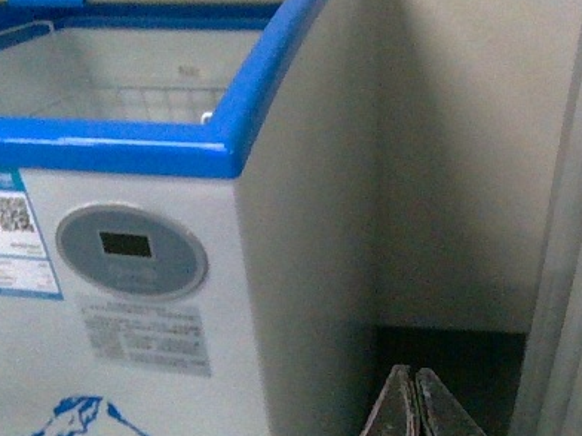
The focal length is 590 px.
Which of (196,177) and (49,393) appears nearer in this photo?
(196,177)

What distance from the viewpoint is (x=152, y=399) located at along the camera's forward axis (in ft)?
1.64

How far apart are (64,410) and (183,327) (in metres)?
0.16

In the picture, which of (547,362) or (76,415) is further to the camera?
(547,362)

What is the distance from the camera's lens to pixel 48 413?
21.12 inches

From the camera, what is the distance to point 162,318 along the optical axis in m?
0.45

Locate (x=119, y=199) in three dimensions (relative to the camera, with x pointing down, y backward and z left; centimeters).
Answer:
(-1.2, -41.6, 11.4)

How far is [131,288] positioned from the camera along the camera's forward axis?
0.45 metres

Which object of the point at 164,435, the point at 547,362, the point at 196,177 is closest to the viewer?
the point at 196,177

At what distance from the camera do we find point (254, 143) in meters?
0.41

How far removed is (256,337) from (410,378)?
362mm

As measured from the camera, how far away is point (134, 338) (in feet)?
1.54

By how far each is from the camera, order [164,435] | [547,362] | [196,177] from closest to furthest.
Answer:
[196,177] → [164,435] → [547,362]

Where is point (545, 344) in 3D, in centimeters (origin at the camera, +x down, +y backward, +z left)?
(18.5, -81.6, -37.1)

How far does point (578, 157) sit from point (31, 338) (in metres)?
0.62

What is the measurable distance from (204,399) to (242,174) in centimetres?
20.3

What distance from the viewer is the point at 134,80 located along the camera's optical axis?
0.96m

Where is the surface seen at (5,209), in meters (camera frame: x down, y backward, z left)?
(-0.005, -0.448, 0.203)

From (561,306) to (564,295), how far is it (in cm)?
1.7

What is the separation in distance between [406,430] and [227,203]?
1.067ft

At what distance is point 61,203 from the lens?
17.01 inches

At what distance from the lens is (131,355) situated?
48.0 cm
